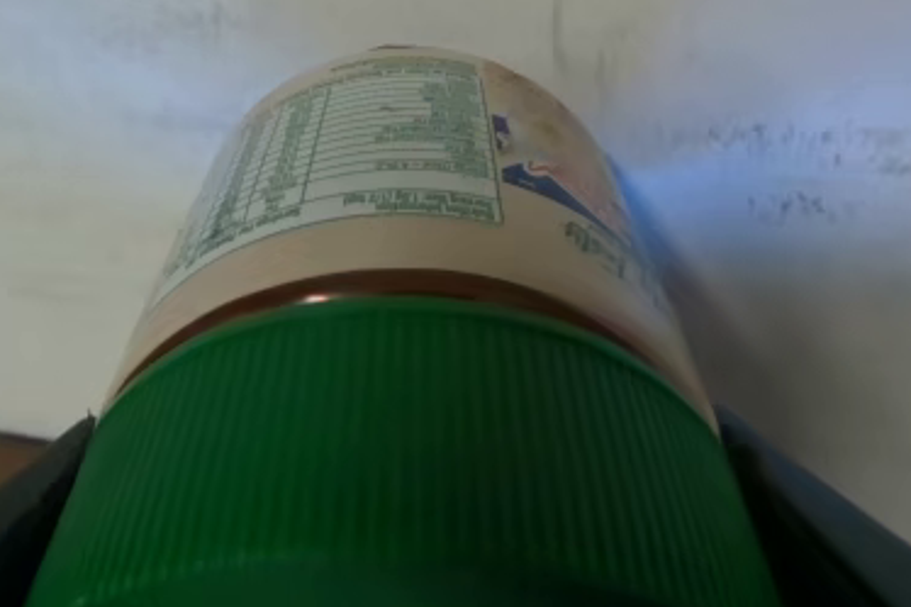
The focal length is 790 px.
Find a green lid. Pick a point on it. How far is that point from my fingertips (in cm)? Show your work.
Where the fingertips would meet: pixel (388, 486), depth: about 9.5 cm
Green lid: pixel (393, 466), depth: about 5.4 cm
Forward = object depth - fingertip depth = 5.4 - 9.5 = -4.1 cm
Right of the fingertips: about 0.0 cm
Down from the fingertips: about -1.6 cm
Total distance = sqrt(forward^2 + right^2 + down^2) = sqrt((-4.1)^2 + 0.0^2 + (-1.6)^2) = 4.4 cm
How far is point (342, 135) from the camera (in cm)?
8.9
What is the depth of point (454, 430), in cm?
5.7
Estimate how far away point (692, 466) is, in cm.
6.4
